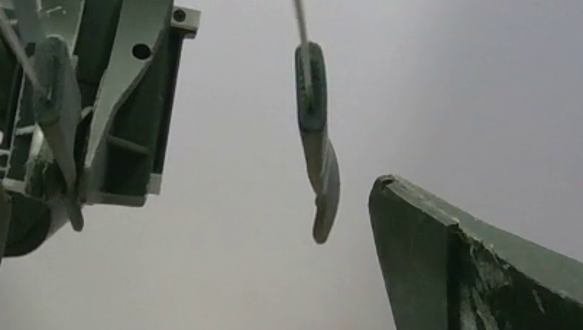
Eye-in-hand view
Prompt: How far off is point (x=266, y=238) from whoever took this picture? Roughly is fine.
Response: 29 in

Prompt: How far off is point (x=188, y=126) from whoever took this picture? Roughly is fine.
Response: 28 in

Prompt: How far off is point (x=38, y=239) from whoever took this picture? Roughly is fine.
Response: 14 in

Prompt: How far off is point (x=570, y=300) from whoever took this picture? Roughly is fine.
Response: 3 in

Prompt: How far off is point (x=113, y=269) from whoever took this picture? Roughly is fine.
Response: 29 in

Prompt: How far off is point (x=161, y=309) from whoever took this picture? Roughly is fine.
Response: 29 in

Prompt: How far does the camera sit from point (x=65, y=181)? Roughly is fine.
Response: 7 in

